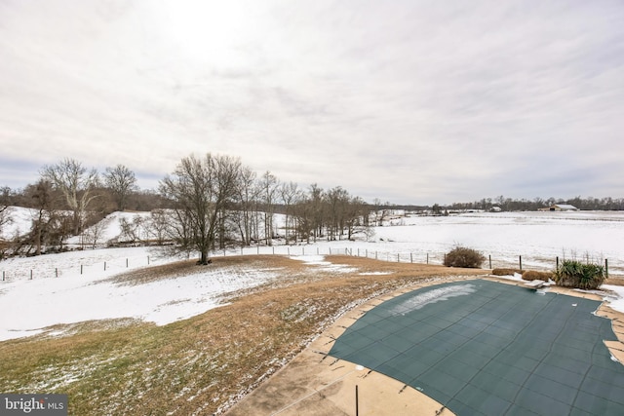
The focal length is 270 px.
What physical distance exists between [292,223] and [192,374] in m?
49.6

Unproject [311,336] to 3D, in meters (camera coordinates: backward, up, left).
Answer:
(-7.32, -3.52, 0.01)

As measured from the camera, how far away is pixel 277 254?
100 feet

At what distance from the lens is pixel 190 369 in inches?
239

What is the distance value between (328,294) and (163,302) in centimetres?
910

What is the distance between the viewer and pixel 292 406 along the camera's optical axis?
177 inches

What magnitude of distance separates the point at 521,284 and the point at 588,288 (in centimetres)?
219

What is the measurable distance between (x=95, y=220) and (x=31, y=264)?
56.1ft

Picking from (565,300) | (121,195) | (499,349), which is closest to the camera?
(499,349)

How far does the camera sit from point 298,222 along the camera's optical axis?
49.1m

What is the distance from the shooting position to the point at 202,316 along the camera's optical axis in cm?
1034

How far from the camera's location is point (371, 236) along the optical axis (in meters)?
49.2

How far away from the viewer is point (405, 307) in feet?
28.5

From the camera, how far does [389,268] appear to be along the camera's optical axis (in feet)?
62.0

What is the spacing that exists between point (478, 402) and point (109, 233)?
5066 cm

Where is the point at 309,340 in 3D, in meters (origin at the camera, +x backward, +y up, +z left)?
(-7.09, -3.51, 0.06)

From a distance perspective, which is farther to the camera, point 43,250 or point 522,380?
point 43,250

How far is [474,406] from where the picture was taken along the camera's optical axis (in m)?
4.37

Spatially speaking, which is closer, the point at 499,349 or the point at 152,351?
the point at 499,349

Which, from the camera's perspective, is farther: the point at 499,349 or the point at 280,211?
the point at 280,211

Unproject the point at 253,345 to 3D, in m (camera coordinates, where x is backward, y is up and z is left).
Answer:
(-7.07, -3.63, 1.53)

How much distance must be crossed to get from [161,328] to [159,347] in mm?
2226

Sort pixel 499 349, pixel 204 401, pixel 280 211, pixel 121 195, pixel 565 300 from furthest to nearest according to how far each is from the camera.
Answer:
pixel 280 211 → pixel 121 195 → pixel 565 300 → pixel 499 349 → pixel 204 401
